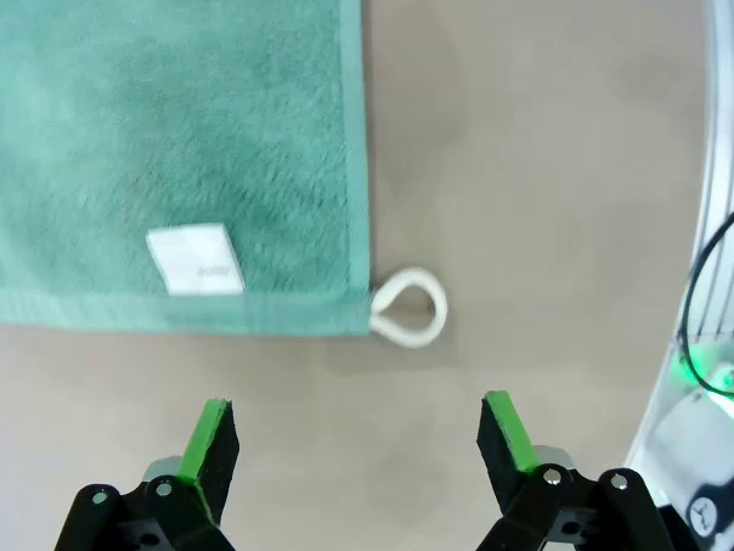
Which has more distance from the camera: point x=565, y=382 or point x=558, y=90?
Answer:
point x=565, y=382
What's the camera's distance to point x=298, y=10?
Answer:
13.4 centimeters
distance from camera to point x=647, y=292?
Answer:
17.3 centimeters
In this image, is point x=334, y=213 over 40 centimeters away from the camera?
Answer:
no
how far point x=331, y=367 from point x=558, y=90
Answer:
14.4 centimeters
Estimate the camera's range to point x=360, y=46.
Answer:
14.0 centimeters
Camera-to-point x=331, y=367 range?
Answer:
18.3 centimeters
